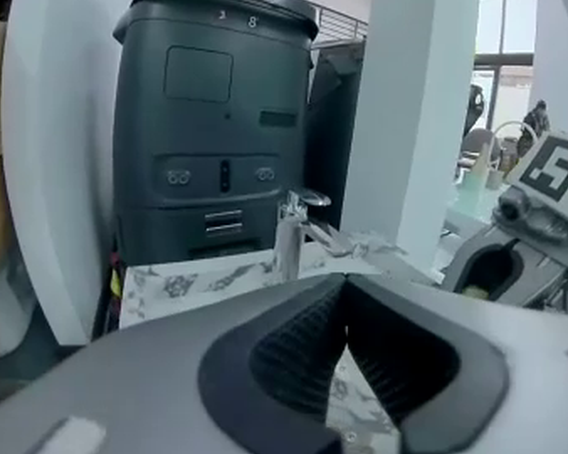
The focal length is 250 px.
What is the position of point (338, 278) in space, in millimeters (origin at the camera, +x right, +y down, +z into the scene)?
(22, 22, 109)

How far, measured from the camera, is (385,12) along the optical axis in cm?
46.4

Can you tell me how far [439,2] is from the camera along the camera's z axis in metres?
0.331

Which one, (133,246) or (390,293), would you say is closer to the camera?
(390,293)

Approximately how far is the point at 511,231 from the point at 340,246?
17.0cm

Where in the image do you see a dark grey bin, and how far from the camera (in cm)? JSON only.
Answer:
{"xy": [212, 123], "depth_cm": 60.1}

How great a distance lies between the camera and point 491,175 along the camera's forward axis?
946mm

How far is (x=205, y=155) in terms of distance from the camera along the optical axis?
632 millimetres

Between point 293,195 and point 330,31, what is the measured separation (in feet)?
20.850

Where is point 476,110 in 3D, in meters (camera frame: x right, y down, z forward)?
(1.358, -0.778, 1.326)

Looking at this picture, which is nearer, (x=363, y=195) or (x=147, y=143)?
(x=147, y=143)

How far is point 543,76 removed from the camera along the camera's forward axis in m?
2.605

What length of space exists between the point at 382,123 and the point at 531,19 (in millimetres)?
6343

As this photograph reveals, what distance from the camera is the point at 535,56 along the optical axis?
259.6cm

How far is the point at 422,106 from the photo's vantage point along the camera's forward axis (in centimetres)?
44.1

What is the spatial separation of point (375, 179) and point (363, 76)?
0.300m

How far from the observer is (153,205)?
0.643m
